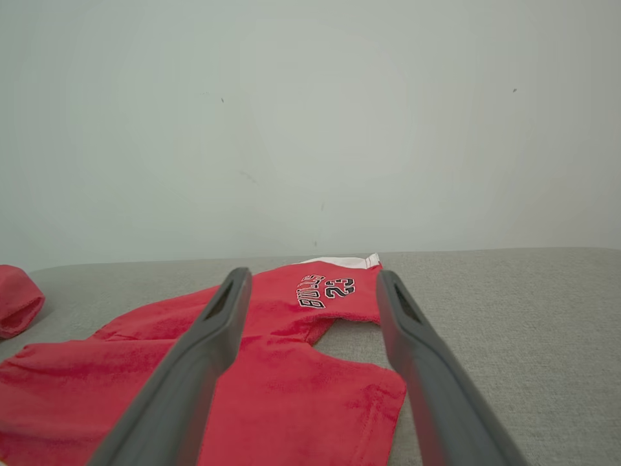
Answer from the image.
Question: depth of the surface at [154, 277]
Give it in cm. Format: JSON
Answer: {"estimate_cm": 43.8}

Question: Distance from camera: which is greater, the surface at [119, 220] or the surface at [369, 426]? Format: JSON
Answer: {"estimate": "surface at [119, 220]"}

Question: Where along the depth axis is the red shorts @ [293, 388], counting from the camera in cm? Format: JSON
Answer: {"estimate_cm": 21.0}

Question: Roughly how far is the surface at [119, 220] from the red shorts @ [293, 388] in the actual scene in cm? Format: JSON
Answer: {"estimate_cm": 71.8}

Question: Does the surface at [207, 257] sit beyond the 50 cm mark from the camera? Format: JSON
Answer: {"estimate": true}

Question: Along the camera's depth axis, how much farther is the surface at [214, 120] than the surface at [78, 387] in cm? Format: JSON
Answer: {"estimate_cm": 40.7}

